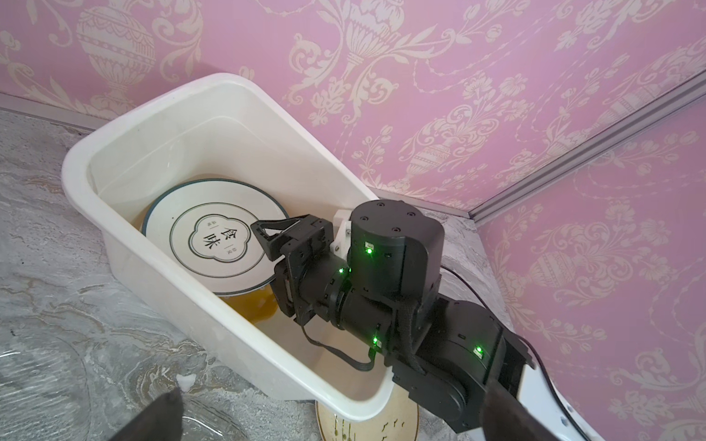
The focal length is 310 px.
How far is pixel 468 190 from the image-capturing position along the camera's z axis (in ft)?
2.745

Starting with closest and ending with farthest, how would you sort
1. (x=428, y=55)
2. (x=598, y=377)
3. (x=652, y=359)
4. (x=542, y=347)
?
(x=428, y=55), (x=652, y=359), (x=598, y=377), (x=542, y=347)

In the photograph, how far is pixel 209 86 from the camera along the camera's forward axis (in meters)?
0.330

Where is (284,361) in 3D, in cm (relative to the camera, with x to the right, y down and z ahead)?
(-5.6, 10.6, 24.3)

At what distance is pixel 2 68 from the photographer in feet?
1.176

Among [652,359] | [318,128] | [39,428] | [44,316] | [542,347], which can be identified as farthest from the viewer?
[542,347]

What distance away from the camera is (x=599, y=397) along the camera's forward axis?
0.679 meters

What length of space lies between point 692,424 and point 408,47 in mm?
776

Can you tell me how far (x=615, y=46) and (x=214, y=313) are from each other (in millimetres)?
681

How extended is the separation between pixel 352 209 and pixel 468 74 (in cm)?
29.3

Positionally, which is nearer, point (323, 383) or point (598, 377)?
point (323, 383)

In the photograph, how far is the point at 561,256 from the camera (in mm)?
771

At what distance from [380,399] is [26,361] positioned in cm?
34.2

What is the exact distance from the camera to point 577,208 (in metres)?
0.761

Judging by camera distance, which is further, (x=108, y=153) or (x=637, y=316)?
(x=637, y=316)

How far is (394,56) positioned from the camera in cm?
46.1

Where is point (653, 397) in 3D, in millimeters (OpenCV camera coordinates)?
(566, 316, 619)

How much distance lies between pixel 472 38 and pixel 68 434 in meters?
0.646

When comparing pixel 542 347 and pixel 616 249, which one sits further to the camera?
pixel 542 347

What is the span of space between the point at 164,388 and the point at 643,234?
876 mm

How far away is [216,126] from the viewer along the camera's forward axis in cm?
37.7

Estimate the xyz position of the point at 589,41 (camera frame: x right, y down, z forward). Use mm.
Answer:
(359, -256, 508)

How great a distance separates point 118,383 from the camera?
307 mm
